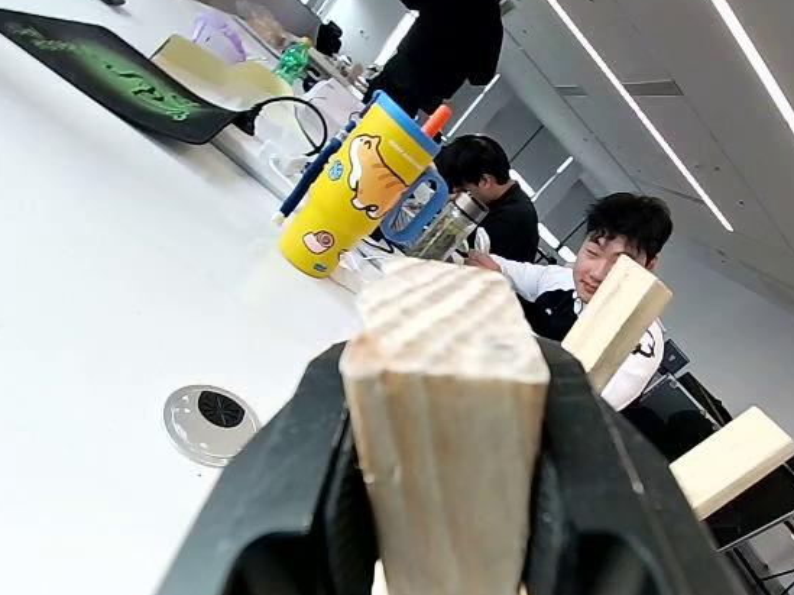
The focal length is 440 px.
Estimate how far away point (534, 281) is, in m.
1.278
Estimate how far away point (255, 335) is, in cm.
34.8
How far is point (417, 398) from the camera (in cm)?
5.8
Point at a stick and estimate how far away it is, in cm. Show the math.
Position in the image: (443, 368)
Opposite edges: (356, 444), (538, 444)
Apparent size = 538 − 356 = 182 px
Physical size ≈ 2.5 cm
Distance = focal length × physical size / apparent size = 440 × 2.5 / 182 = 6.0 cm
